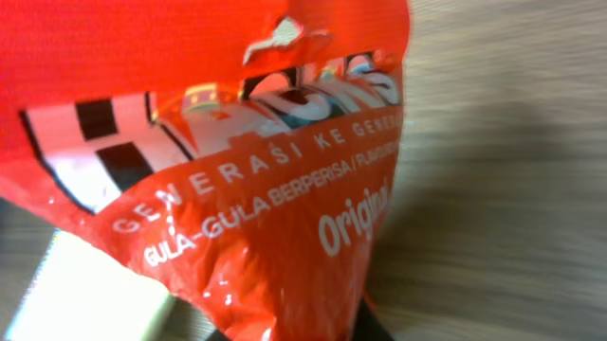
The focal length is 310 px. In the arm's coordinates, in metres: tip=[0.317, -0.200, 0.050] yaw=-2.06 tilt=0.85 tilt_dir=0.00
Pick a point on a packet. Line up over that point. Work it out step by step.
Packet: at (201, 121)
Going straight down, the gripper lands at: (299, 280)
Offset right in the picture ~ 0.001 m
Offset up in the picture ~ 0.034 m
Picture right, in the arm's axes = (cos(yaw), sin(yaw)) = (cos(-2.06), sin(-2.06)) = (-0.470, -0.883)
Picture up, in the arm's axes = (-sin(yaw), cos(yaw)) = (0.883, -0.470)
Move = offset right * picture right + offset up * picture up = 0.001 * (-0.470, -0.883) + 0.034 * (0.883, -0.470) = (0.030, -0.017) m
New position = tip + move = (0.317, -0.200) + (0.030, -0.017) = (0.347, -0.217) m
Distance to move = sqrt(0.030**2 + (-0.017)**2) = 0.034 m
Lined up to begin with (within 0.02 m)? 0.034 >= 0.02, so no
